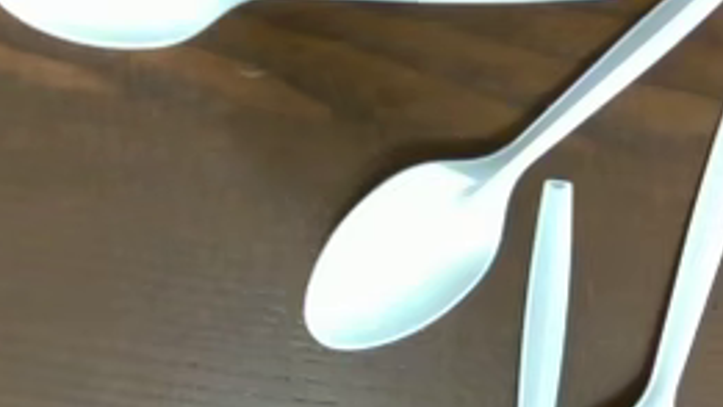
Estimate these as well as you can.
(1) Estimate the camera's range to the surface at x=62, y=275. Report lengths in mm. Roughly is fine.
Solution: 254 millimetres.
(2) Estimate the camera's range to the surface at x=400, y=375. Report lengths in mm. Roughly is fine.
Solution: 251 millimetres.
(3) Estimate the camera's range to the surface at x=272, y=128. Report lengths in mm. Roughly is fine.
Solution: 253 millimetres.
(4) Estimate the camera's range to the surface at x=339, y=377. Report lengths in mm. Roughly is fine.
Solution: 251 millimetres.
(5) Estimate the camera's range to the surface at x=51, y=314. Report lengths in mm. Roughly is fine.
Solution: 254 millimetres.
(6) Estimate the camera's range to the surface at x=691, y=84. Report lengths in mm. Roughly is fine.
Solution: 250 millimetres.
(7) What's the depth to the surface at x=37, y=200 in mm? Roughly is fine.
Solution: 255 millimetres.
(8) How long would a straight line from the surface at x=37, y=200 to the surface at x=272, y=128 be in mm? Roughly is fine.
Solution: 68 millimetres.
